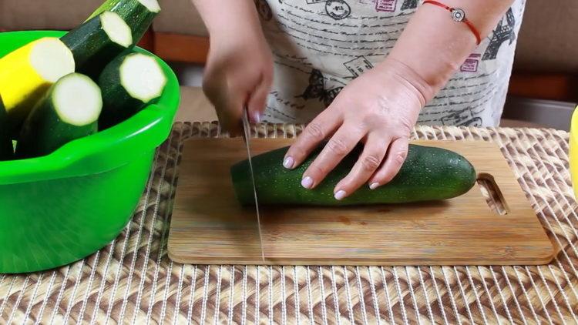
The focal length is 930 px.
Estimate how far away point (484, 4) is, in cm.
92.2
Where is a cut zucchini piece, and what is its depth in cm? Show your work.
Position in the image: (61, 116)
Edge pixels: (17, 157), (95, 84)
Size in the image = sqrt((95 - 17)^2 + (157 - 84)^2) = 107 px
Actual size ≈ 8.6 cm
Distance from the camera = focal length * actual size / size in the image = 930 * 8.6 / 107 = 74.7 cm
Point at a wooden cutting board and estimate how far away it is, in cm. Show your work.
Position in the image: (353, 227)
Edge pixels: (174, 212), (541, 227)
Size in the image = sqrt((541 - 174)^2 + (227 - 212)^2) = 367 px
Actual size ≈ 35.2 cm
Distance from the camera = focal length * actual size / size in the image = 930 * 35.2 / 367 = 89.2 cm
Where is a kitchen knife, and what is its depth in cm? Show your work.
Position in the image: (252, 175)
Edge pixels: (244, 108), (264, 261)
Size in the image = sqrt((264 - 244)^2 + (261 - 108)^2) = 154 px
Actual size ≈ 15.7 cm
Distance from the camera = focal length * actual size / size in the image = 930 * 15.7 / 154 = 94.8 cm
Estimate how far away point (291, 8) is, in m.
1.051
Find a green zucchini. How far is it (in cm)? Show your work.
Position in the image: (401, 189)
Edge pixels: (233, 184), (475, 177)
Size in the image = sqrt((475 - 233)^2 + (184 - 177)^2) = 242 px
Actual size ≈ 23.7 cm
Distance from the camera = focal length * actual size / size in the image = 930 * 23.7 / 242 = 91.1 cm
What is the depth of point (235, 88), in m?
0.978
